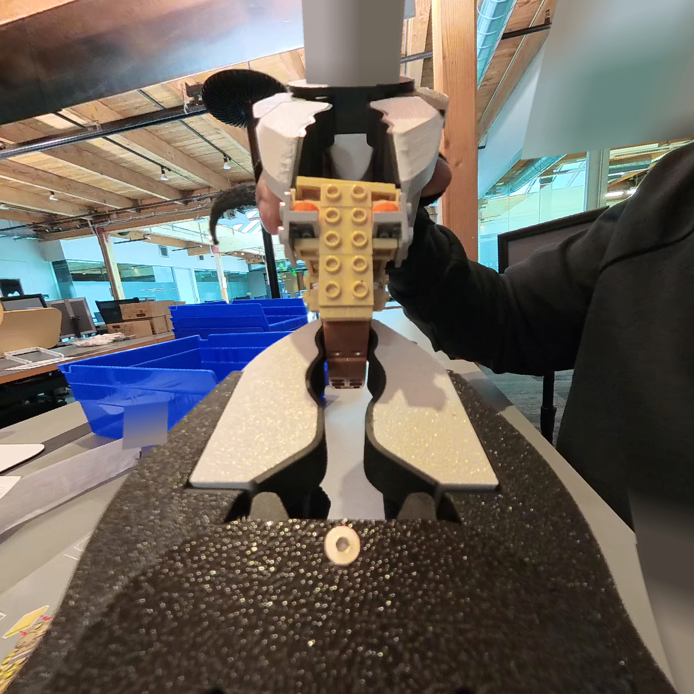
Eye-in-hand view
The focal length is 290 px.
true distance pixel 636,364 to pixel 581,407 ... 0.069 m
farther object (pixel 581,407 | pixel 506,102) ... pixel 506,102
the lego model seen at 345,255 depth value ... 0.088 m
pixel 10,531 depth value ... 0.231 m
viewer distance to pixel 184,115 ... 3.134 m
closer to viewer pixel 636,364 vs pixel 19,107 ... pixel 636,364
